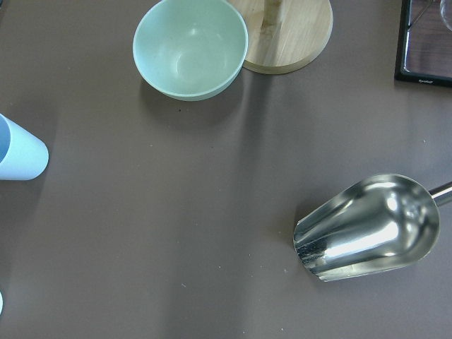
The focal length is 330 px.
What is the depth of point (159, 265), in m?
0.388
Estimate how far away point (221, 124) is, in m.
0.416
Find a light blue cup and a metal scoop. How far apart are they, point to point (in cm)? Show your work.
Light blue cup: at (18, 151), depth ≈ 36.1 cm
Metal scoop: at (367, 227), depth ≈ 34.9 cm
Gap across the image ≈ 39.0 cm
Depth gap = 36.1 - 34.9 = 1.2 cm
Straight-line distance = √(gap across the image² + depth gap²) = √(39.0² + 1.2²) = 39.0 cm
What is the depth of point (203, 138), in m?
0.414
